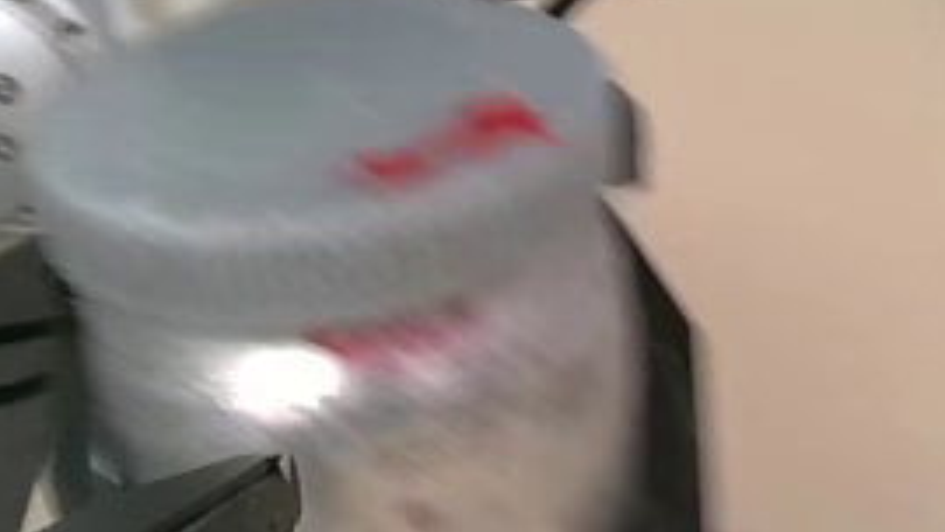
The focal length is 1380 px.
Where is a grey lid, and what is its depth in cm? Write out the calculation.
Position in the image: (341, 159)
Edge pixels: (38, 206), (608, 114)
Size in pixels = √((608 − 38)² + (206 − 114)²) = 577 px
Actual size ≈ 4.9 cm
Depth = focal length × actual size / size in pixels = 1380 × 4.9 / 577 = 11.7 cm
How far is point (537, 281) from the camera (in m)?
0.120
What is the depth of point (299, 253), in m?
0.109
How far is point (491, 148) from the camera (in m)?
0.117
